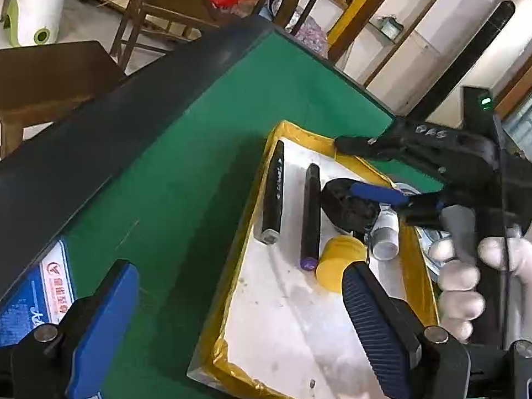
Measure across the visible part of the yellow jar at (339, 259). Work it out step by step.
Real size ≈ 4.7 cm
Edges: (320, 285), (356, 238)
Apparent size = √((356 - 320)² + (285 - 238)²) = 59 px
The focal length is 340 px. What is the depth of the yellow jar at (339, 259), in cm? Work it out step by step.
Depth = focal length × real size / apparent size = 340 × 4.7 / 59 = 27.1 cm
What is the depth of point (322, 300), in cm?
25.3
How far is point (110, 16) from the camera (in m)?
1.940
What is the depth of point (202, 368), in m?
0.151
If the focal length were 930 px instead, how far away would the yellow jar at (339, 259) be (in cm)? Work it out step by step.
Depth = focal length × real size / apparent size = 930 × 4.7 / 59 = 74.1 cm
